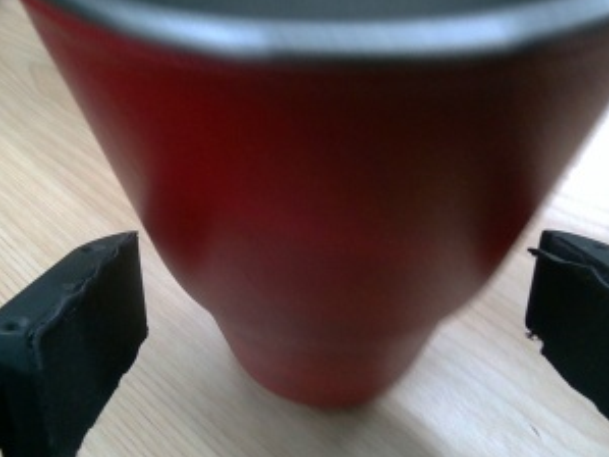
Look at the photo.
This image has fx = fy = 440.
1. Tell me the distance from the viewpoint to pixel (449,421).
Close to 0.140m.
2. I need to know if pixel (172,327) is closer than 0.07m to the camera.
No
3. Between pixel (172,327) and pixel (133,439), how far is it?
~0.038m
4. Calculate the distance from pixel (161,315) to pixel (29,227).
~0.079m
